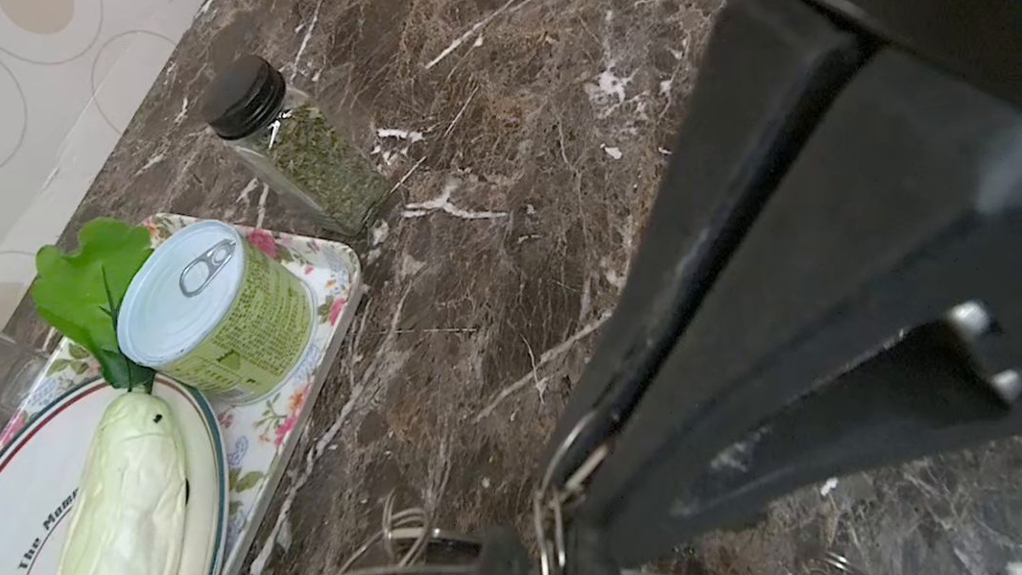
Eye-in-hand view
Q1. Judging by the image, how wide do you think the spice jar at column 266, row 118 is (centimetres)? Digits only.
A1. 5

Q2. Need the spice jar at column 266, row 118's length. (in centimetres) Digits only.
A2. 11

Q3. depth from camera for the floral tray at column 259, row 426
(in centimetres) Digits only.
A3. 34

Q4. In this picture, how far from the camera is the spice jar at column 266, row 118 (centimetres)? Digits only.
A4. 33

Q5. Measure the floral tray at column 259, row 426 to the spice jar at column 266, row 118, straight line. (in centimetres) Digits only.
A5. 15

